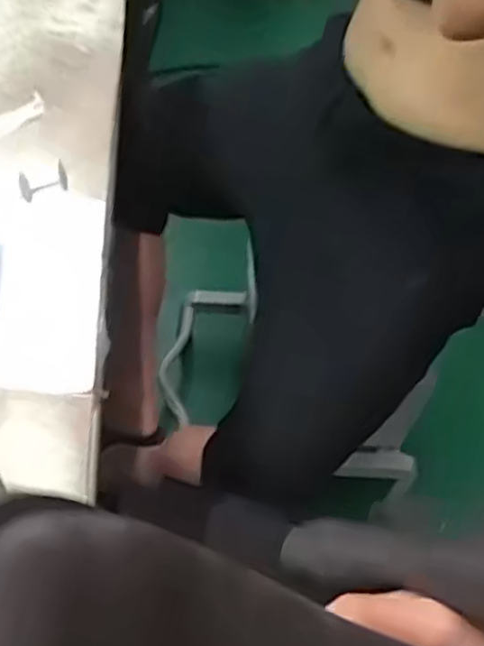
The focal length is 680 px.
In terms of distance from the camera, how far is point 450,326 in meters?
0.803

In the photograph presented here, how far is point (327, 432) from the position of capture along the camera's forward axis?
890 mm

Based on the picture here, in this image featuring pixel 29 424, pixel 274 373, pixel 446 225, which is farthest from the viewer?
pixel 274 373

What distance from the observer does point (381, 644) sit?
0.647ft

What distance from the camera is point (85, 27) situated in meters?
0.668

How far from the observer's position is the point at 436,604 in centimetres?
26.8

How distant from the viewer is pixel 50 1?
686 mm

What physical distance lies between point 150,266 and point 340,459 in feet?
1.427

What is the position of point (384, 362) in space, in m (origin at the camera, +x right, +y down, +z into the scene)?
(0.155, 0.054, 0.825)

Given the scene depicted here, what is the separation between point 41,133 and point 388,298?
394mm

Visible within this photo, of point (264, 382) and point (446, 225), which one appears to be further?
point (264, 382)

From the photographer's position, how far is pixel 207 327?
1422 mm

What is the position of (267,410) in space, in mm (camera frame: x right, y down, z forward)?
(30, 117, 883)

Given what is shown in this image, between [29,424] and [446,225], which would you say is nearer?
[29,424]

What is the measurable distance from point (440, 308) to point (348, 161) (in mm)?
193

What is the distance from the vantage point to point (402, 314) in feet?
2.576

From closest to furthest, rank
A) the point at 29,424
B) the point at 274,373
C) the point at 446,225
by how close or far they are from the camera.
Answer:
the point at 29,424, the point at 446,225, the point at 274,373

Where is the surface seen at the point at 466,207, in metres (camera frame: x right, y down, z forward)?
(0.209, -0.097, 0.764)

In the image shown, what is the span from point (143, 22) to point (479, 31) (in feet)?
3.844

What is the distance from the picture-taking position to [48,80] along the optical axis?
0.593 metres

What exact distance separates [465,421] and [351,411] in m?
0.940

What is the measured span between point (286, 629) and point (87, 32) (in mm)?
598

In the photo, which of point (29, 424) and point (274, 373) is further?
point (274, 373)
